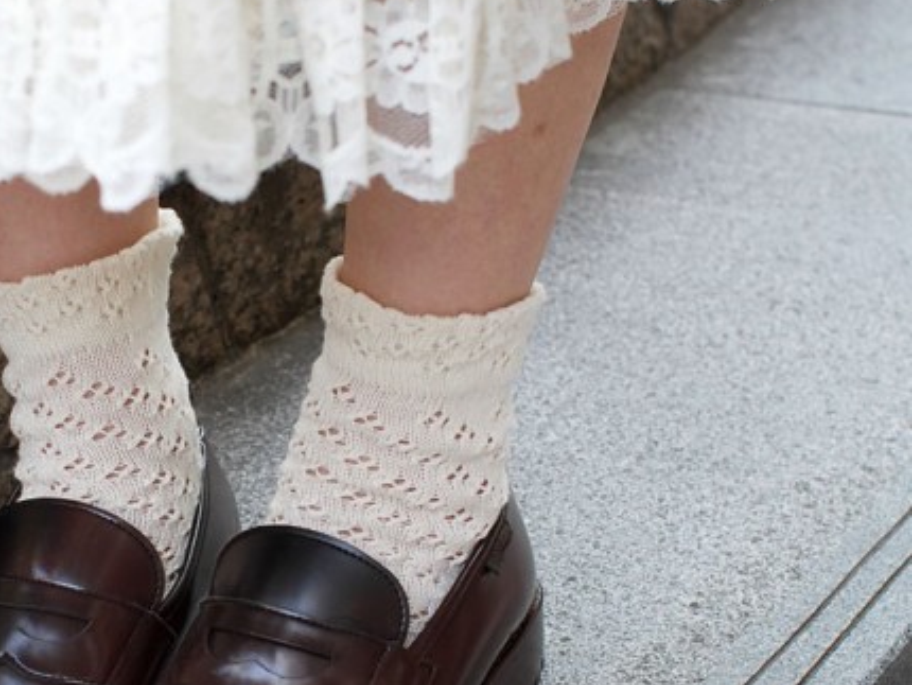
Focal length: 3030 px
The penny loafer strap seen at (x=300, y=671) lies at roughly 106.8 centimeters from the camera.
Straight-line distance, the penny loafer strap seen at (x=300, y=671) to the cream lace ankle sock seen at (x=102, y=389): 13.2 centimeters.
